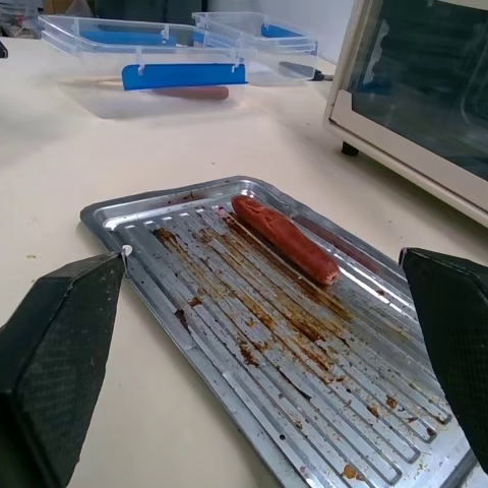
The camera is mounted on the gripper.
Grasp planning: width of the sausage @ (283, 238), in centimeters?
2.1 cm.
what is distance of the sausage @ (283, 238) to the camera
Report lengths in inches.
10.0 in.
